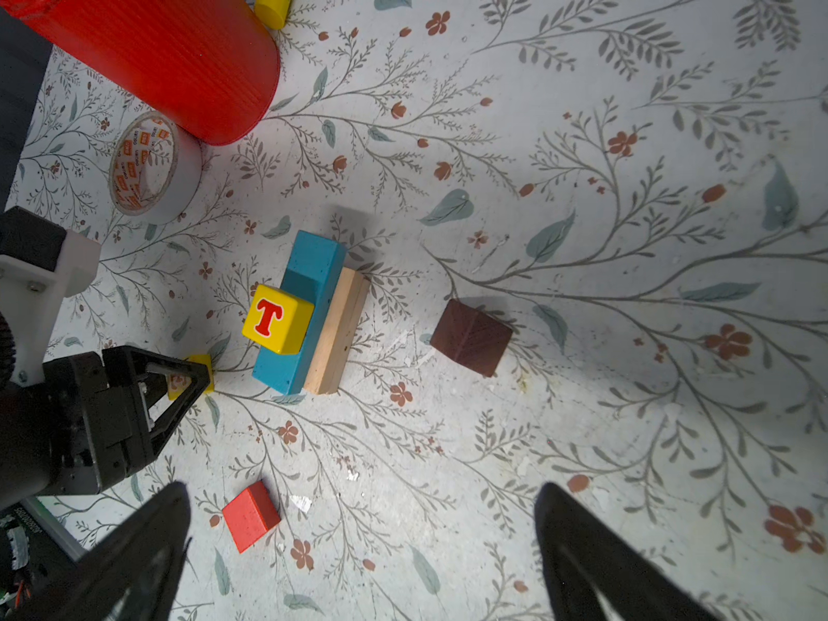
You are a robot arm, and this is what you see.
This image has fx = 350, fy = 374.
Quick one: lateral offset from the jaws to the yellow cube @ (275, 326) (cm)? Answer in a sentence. Compared with the fingertips, the yellow cube @ (275, 326) sits off to the side by 4.5 centimeters left.
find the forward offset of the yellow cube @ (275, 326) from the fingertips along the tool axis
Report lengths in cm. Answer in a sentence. The forward offset of the yellow cube @ (275, 326) from the gripper's fingertips along the tool axis is 10.2 centimeters.
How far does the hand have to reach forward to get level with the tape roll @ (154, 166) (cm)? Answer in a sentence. Along where the gripper points, the separation between its tips and the tape roll @ (154, 166) is 29.9 centimeters.
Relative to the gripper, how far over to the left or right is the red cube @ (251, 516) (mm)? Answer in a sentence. To line the gripper up with the red cube @ (251, 516), it needs to move 73 millimeters left.
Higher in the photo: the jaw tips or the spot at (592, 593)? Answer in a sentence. The jaw tips are higher in the photo.
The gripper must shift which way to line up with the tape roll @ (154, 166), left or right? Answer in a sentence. Measured against the claw, the tape roll @ (154, 166) lies left.
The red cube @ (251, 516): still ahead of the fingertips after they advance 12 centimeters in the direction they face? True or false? false
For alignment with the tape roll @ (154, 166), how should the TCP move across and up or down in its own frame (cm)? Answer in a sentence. To center the tape roll @ (154, 166) on the tool axis, the gripper moves 19.7 centimeters left and 4.7 centimeters up.
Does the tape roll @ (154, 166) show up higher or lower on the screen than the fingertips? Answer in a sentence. The tape roll @ (154, 166) is higher in the picture.
